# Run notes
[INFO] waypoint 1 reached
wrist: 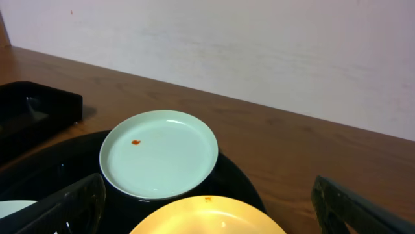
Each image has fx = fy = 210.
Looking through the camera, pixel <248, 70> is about 554 mm away.
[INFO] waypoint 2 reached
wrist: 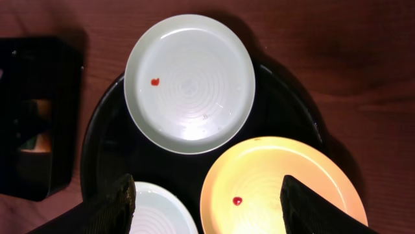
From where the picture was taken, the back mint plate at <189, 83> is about 301 mm away.
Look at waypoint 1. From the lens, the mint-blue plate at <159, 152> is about 352 mm away.
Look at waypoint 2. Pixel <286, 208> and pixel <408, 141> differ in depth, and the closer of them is pixel <286, 208>.
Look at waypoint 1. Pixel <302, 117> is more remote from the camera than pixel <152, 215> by 316 mm.
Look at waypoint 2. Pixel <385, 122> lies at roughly 252 mm from the camera.
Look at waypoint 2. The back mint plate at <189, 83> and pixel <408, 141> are 277 mm apart.
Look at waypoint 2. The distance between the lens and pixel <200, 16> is 269 mm.
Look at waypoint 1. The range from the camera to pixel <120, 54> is 658 mm.
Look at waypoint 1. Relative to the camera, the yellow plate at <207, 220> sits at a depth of 258 mm.
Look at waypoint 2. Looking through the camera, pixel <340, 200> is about 238 mm away.
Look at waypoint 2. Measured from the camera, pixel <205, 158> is 303 mm away.
